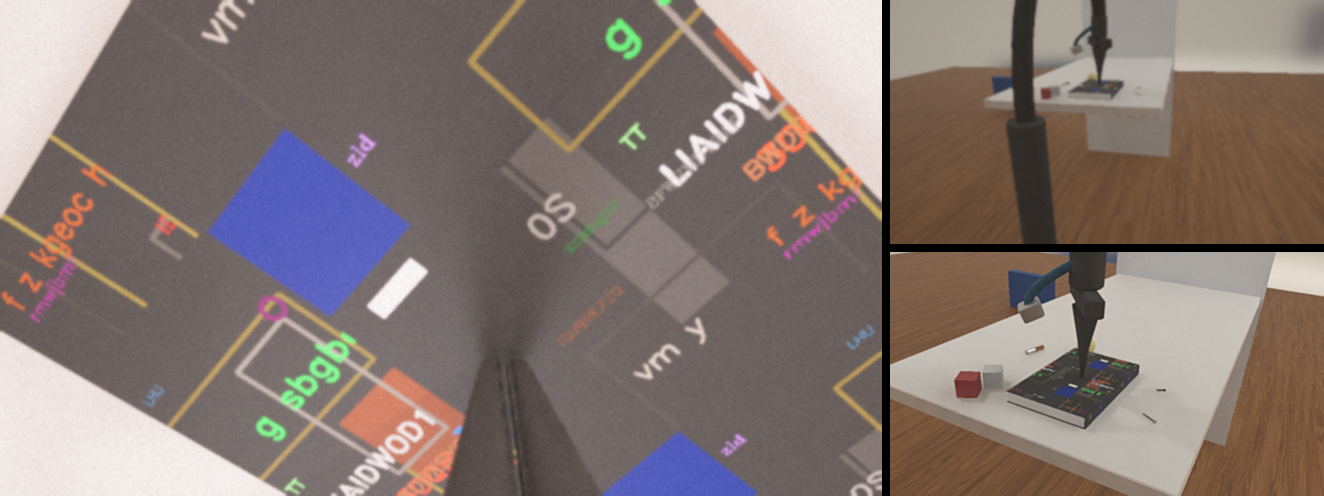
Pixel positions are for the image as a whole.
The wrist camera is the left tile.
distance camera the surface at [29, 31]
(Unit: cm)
12.6 centimeters
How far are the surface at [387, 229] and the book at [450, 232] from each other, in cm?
1.3 centimeters
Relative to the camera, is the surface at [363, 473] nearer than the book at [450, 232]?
No
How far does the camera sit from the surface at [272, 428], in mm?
143 millimeters
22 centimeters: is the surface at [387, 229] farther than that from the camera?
No
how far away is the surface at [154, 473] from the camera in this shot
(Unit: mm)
173 millimeters
